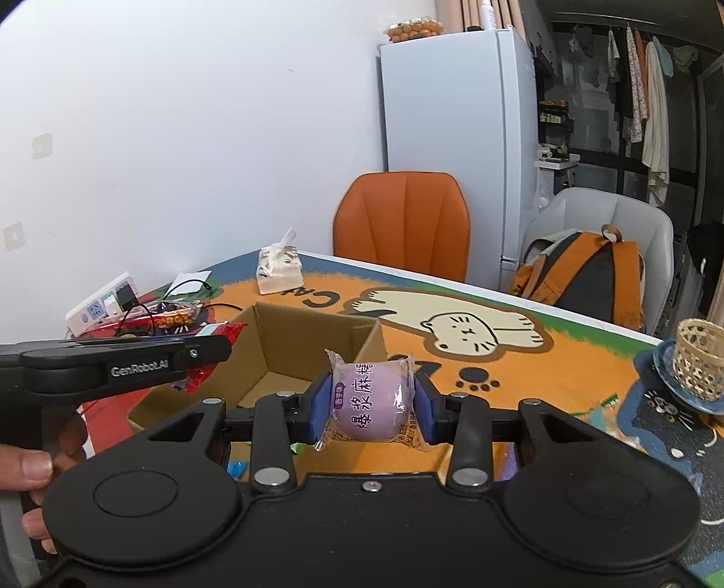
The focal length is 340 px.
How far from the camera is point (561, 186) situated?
1.696m

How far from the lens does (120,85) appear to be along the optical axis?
1.645ft

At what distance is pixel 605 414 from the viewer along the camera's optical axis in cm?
24.0

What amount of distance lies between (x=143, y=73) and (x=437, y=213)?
3.260ft

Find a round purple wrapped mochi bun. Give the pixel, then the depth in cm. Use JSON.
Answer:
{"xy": [371, 400], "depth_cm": 12.5}

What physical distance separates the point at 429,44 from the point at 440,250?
0.766 metres

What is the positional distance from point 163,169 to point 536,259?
98.5cm

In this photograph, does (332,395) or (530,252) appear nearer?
(332,395)

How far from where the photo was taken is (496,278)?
1193 mm

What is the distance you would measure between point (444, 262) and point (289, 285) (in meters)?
0.636

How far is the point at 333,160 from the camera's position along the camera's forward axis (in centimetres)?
109.9

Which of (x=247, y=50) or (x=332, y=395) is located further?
(x=247, y=50)

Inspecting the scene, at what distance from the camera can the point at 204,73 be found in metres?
0.661

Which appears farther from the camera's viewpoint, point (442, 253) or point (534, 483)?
point (442, 253)

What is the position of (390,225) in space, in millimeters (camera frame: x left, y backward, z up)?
(-66, -1181, 258)

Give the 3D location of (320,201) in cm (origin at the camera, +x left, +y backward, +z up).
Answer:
(17.4, -110.4, 32.7)

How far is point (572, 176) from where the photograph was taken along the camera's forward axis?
2.133 meters

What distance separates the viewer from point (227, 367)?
0.329m
